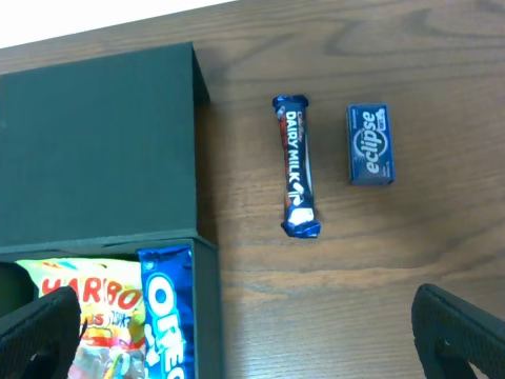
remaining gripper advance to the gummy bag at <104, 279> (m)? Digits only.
0.175
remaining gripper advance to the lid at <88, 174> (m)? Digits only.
0.194
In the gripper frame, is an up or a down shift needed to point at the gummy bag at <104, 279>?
down
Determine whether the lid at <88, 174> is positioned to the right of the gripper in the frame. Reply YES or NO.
NO.
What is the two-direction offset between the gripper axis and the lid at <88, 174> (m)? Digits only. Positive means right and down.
[-0.130, 0.038]
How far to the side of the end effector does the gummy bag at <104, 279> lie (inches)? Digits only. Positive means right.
-5.0
